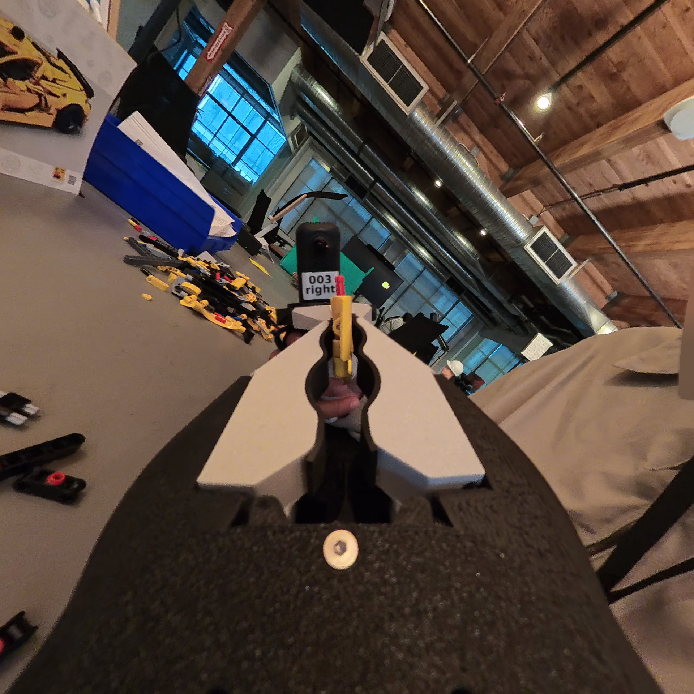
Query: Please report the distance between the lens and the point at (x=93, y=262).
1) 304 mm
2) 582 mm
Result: 1) 304 mm
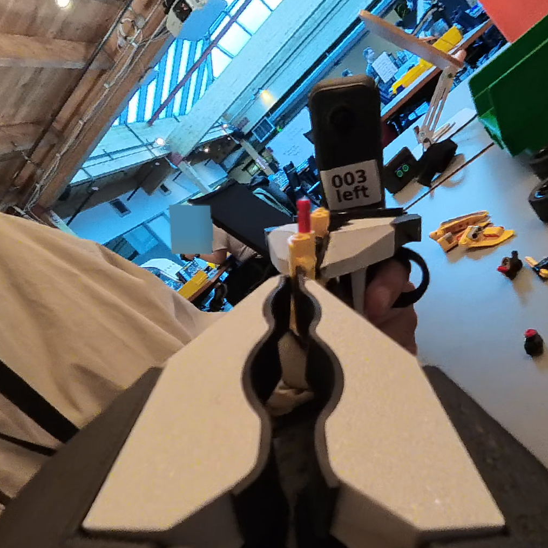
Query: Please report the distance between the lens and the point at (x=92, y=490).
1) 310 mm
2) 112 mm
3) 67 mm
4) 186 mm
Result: 3) 67 mm
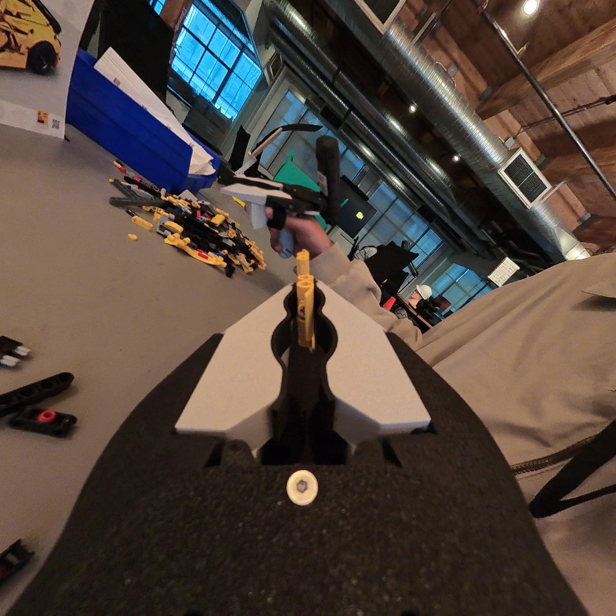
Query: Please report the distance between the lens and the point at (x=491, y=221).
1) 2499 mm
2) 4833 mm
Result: 2) 4833 mm
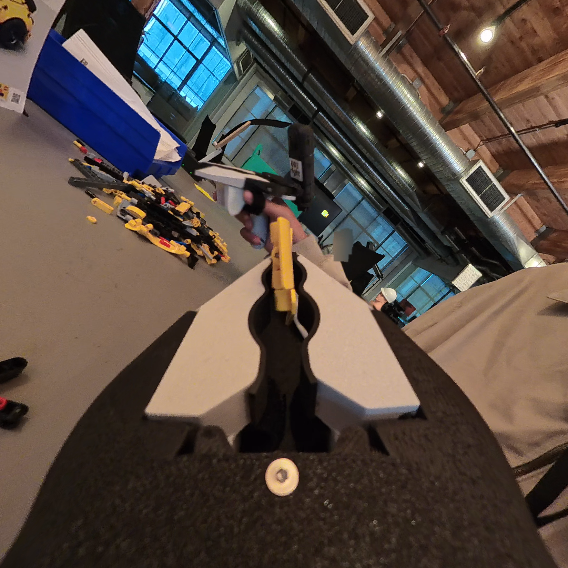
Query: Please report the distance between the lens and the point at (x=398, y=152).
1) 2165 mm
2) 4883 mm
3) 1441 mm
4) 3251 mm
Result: 2) 4883 mm
